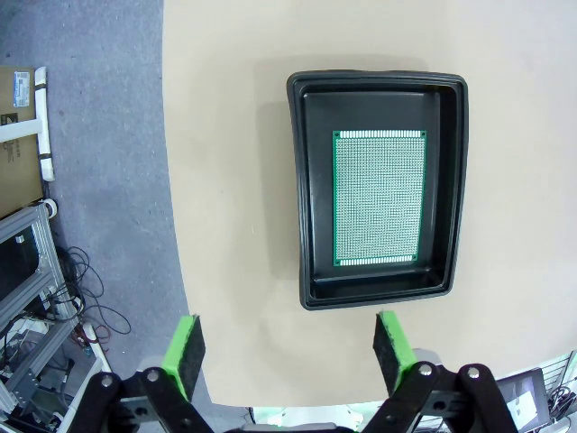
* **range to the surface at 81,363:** 1529 mm
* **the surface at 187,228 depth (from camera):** 280 mm
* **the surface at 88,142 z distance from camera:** 1119 mm
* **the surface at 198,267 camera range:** 293 mm
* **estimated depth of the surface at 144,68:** 1024 mm
